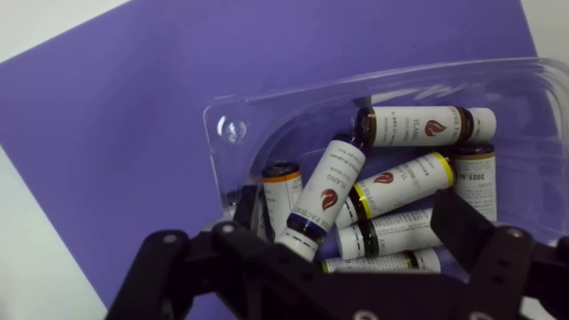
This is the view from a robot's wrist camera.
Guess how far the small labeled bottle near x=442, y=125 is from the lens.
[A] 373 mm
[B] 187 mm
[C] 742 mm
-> B
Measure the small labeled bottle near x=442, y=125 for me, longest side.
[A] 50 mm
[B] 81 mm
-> B
